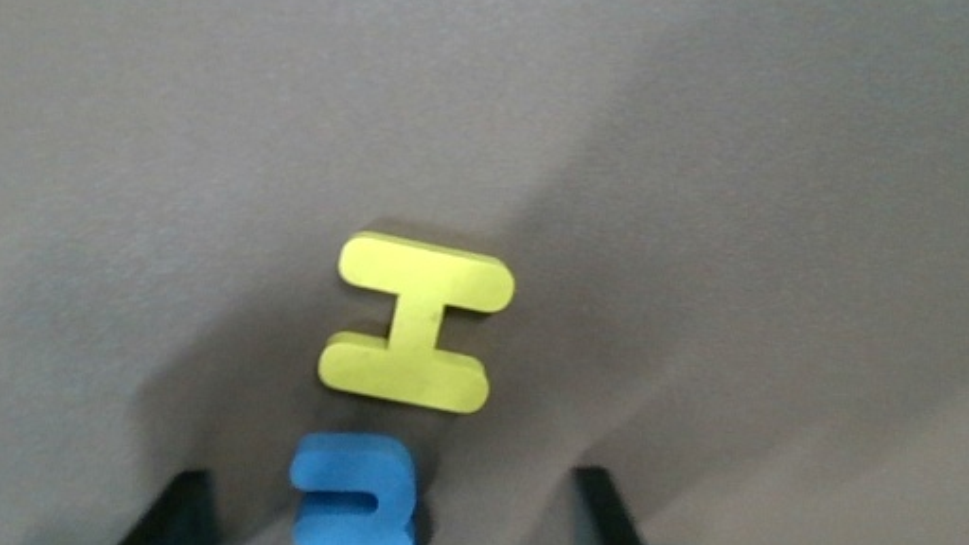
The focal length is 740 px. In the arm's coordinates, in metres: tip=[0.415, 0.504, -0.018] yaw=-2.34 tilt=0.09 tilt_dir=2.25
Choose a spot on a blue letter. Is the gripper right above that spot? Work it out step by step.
Blue letter: pixel (358, 530)
Going straight down, the gripper lands at: (394, 489)
Error right in the image ≈ -0.006 m
Error up in the image ≈ 0.004 m
Image right, in the arm's axes = (cos(yaw), sin(yaw)) = (cos(-2.34), sin(-2.34)) = (-0.696, -0.718)
Image up, in the arm's axes = (-sin(yaw), cos(yaw)) = (0.718, -0.696)
Move = error right · image right + error up · image up = -0.006 · (-0.696, -0.718) + 0.004 · (0.718, -0.696) = (0.007, 0.002) m
Goal = tip + move = (0.415, 0.504) + (0.007, 0.002) = (0.422, 0.506) m
Length of the move = √(0.007² + 0.002²) = 0.007 m
Lined up (within 0.02 m)? 0.007 < 0.02, so yes
